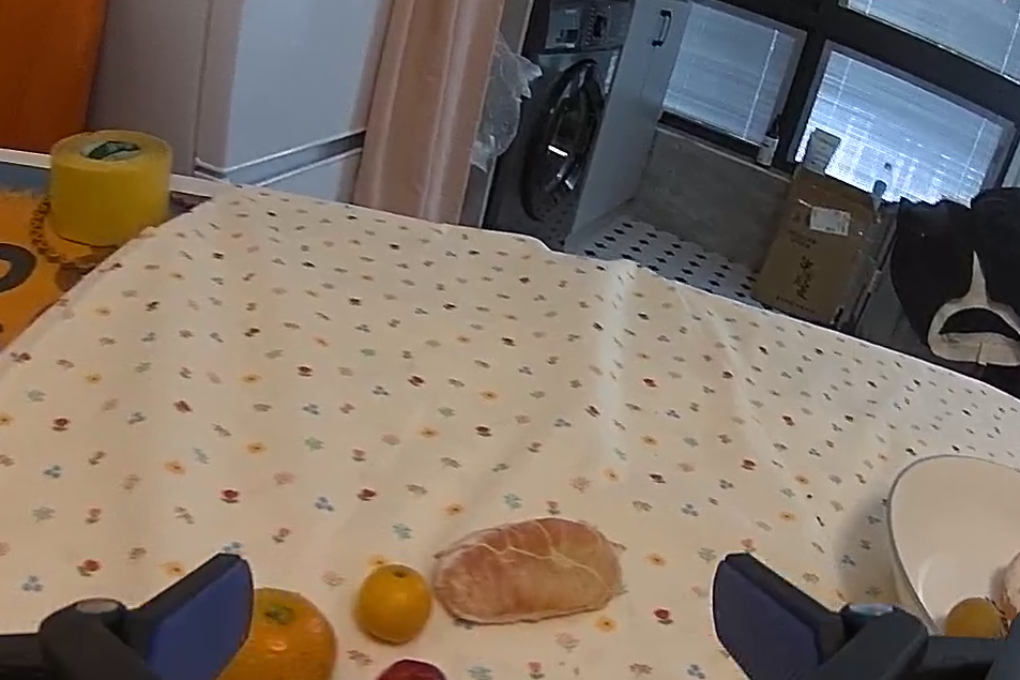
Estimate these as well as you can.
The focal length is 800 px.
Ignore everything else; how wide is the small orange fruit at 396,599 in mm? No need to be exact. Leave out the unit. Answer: 24
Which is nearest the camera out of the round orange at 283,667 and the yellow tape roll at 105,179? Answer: round orange
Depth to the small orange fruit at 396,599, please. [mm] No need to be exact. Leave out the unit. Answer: 250
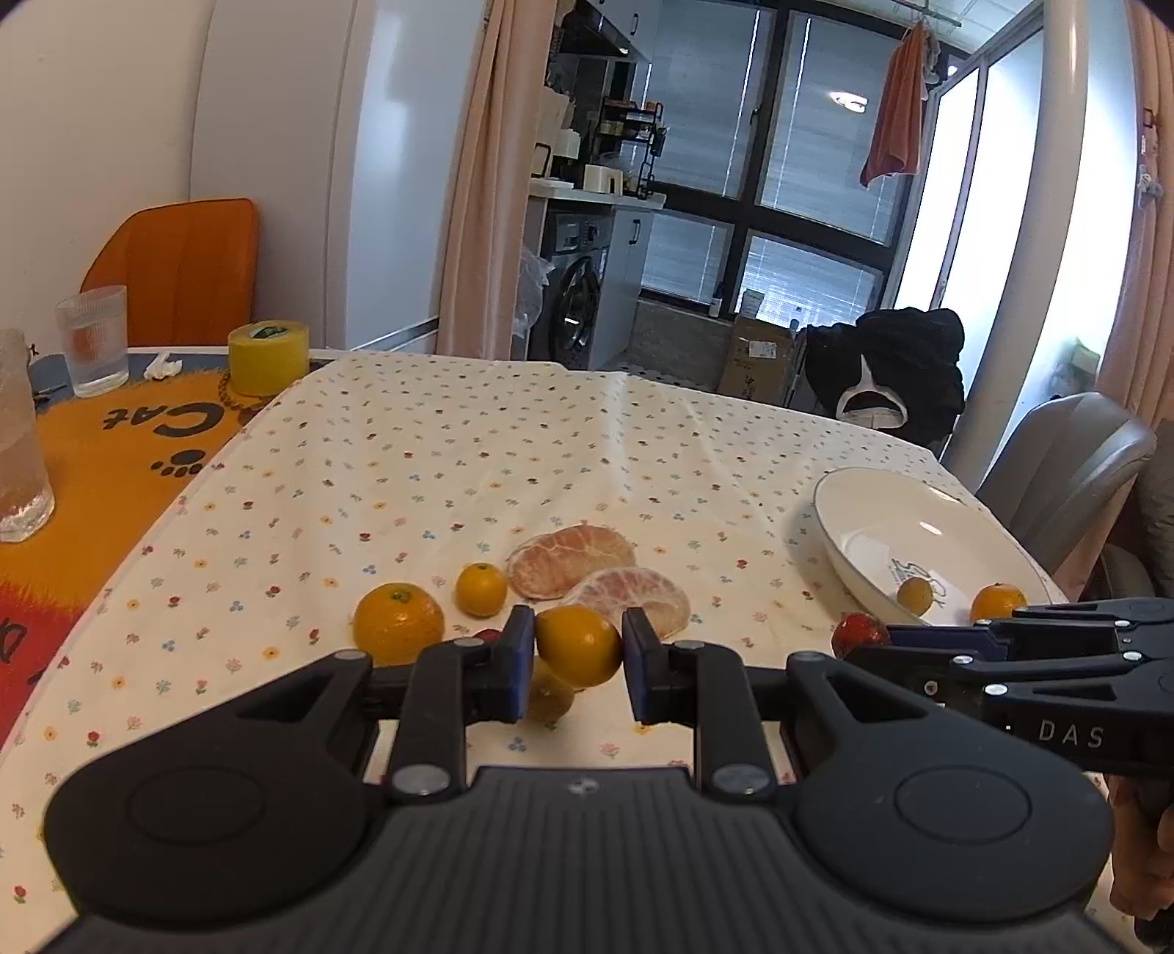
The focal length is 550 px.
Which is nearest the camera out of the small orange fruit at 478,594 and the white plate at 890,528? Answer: small orange fruit
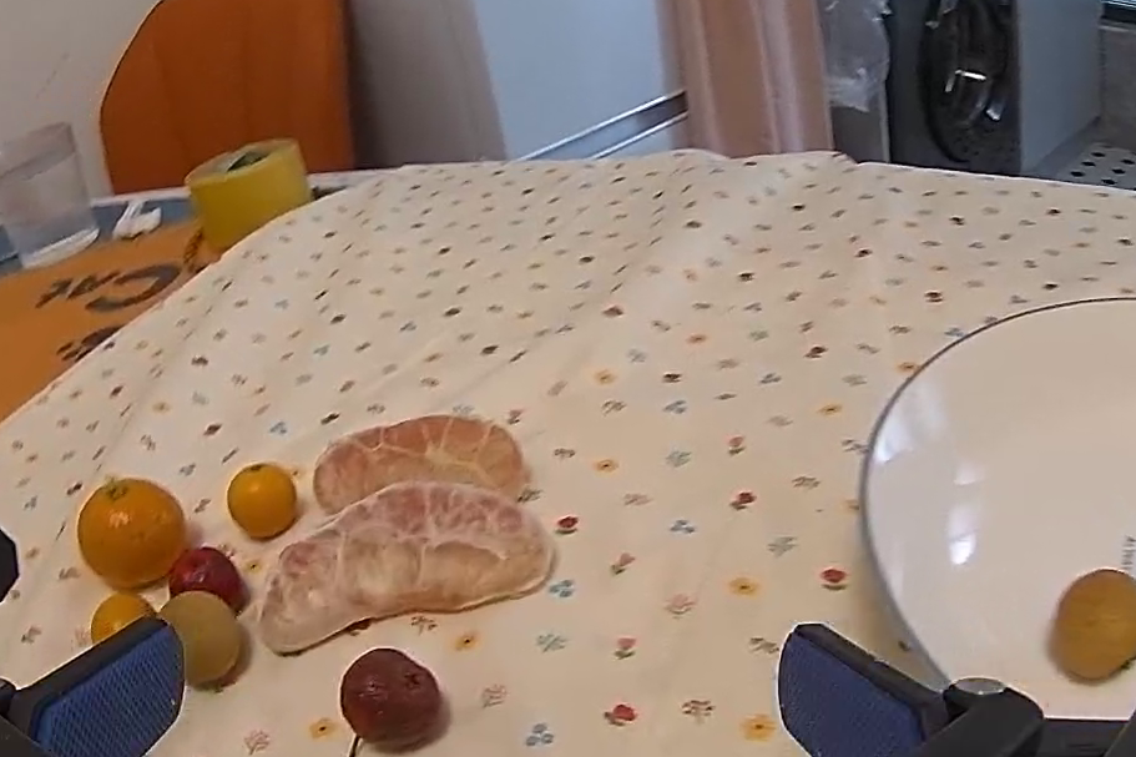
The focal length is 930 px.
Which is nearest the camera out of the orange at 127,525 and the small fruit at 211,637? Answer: small fruit
